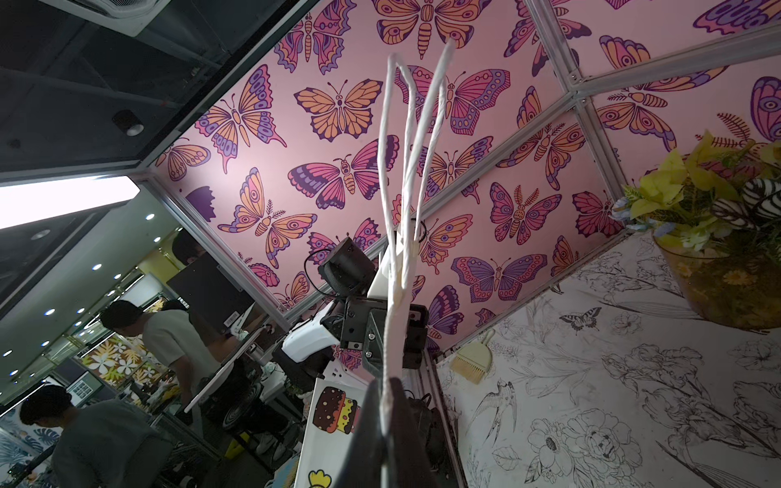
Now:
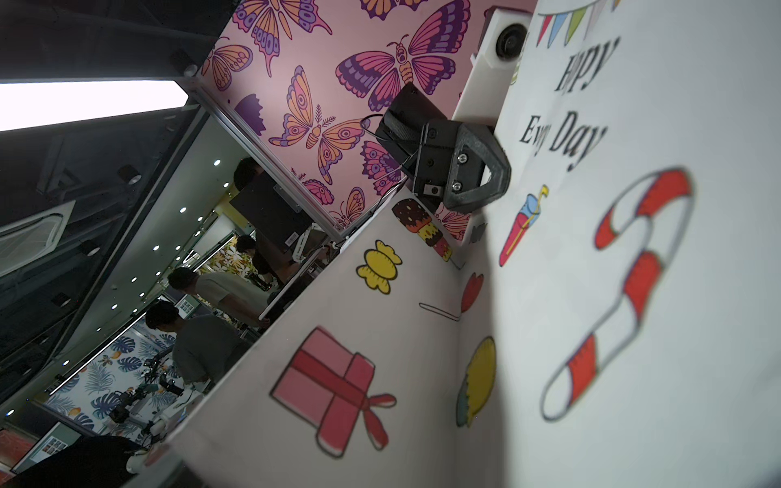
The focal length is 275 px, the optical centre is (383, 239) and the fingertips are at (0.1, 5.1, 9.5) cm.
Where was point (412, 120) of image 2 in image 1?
[347, 270]
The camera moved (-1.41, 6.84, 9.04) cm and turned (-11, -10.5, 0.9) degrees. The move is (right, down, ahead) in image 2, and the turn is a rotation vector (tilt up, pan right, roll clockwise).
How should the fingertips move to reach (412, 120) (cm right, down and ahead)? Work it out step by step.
In image 1: (347, 270)
Lens distortion: small, but non-square pixels can throw off triangulation
Depth by eye ~ 28.9 cm
Right of the camera ~ 3.0 cm
Down from the camera ~ -11.6 cm
Offset = (right, down, depth) - fingertips = (3.0, -11.6, 28.9) - (0.1, 5.1, 9.5) = (2.9, -16.7, 19.4) cm
If I closed now, would that point be between the fingertips? no
